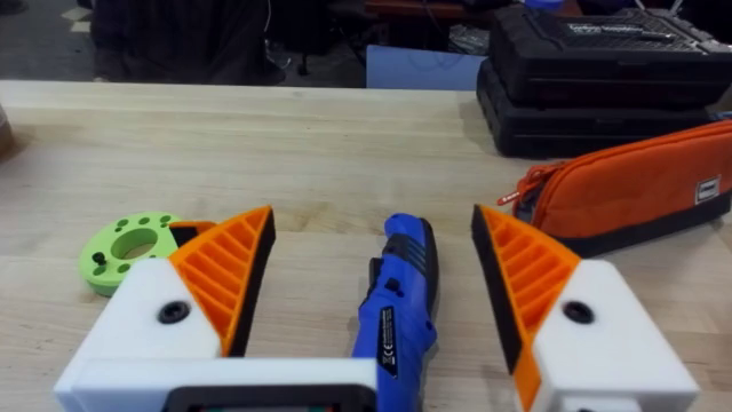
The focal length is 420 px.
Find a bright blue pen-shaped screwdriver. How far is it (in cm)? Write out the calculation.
Pixel: (398, 308)
Opposite edges: (359, 307), (432, 318)
Size in pixels = √((432 − 359)² + (318 − 307)²) = 74 px
Real size ≈ 5.2 cm
Depth = focal length × real size ÷ size in pixels = 420 × 5.2 ÷ 74 = 29.5 cm
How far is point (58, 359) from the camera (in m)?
0.304
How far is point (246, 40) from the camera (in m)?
1.185
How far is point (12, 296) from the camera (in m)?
0.347
